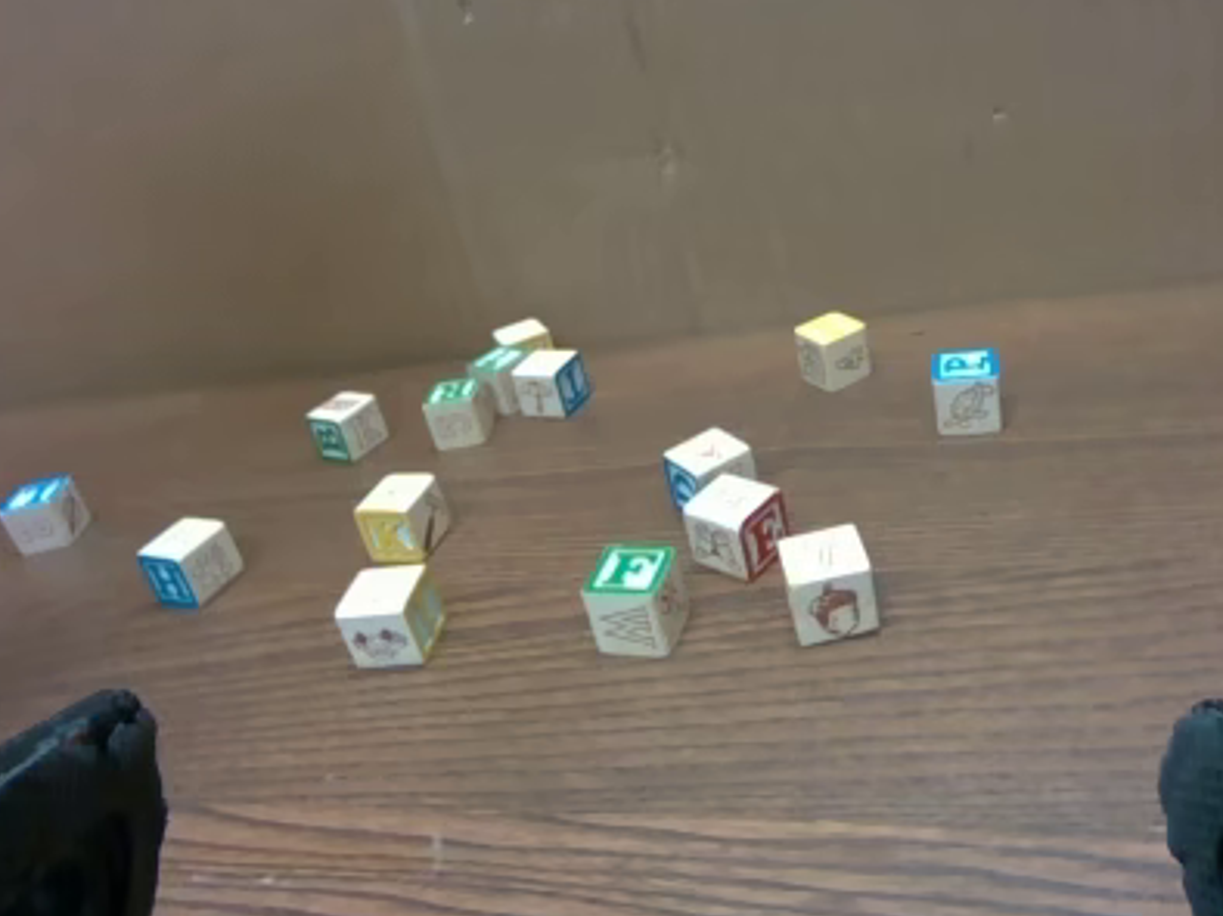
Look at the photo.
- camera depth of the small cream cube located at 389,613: 15.7 inches
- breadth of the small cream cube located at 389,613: 1.7 inches
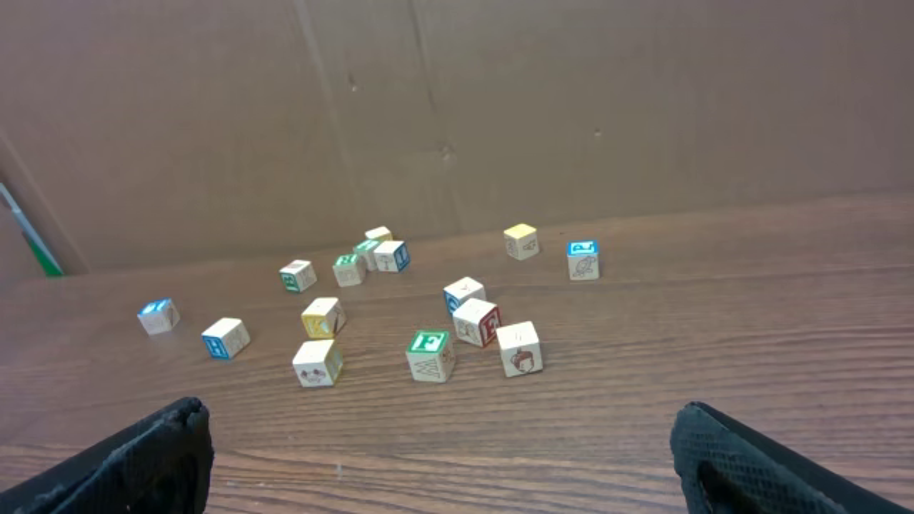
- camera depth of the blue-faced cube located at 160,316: 22.2 inches
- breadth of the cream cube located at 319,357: 1.7 inches
